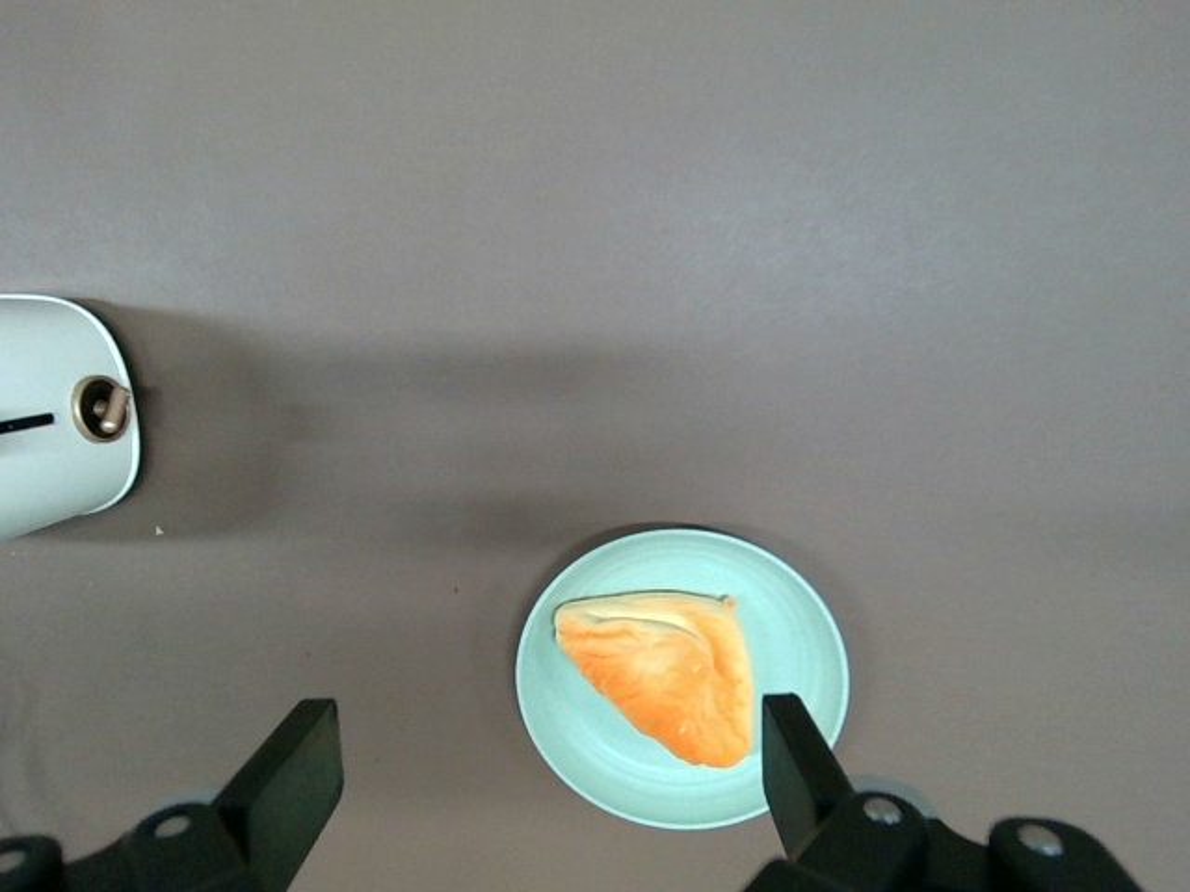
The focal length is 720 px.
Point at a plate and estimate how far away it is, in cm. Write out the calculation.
Pixel: (605, 760)
Edges: (568, 783), (791, 567)
Span in the image = sqrt((791 - 568)**2 + (783 - 567)**2) = 310 px
Actual span ~ 19.9 cm
Distance = focal length * actual span / span in the image = 720 * 19.9 / 310 = 46.2 cm
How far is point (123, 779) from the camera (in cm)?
51.0
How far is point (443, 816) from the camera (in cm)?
49.1
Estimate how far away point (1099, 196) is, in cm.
37.9
